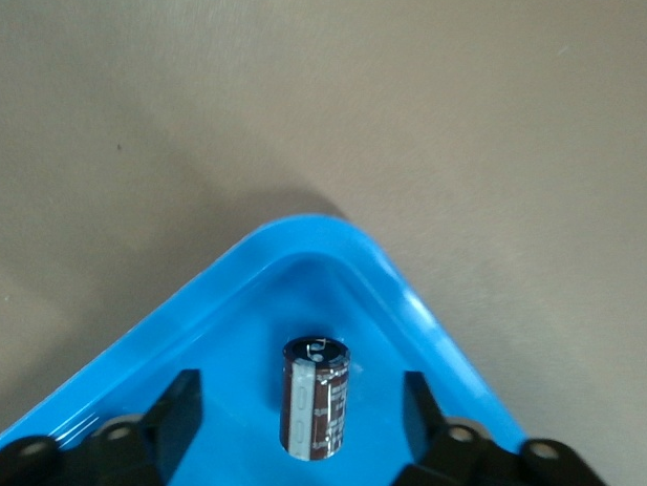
Of pixel [12, 235] and the tray @ [335, 240], which one is farther from the camera?
Pixel [12, 235].
If I'm looking through this camera, how far away is pixel [87, 252]?
Around 18.4cm.
the depth at the capacitor @ [315, 398]?
Around 17.4cm.
How far back from the lens is pixel [94, 294]?
Around 18.8cm.
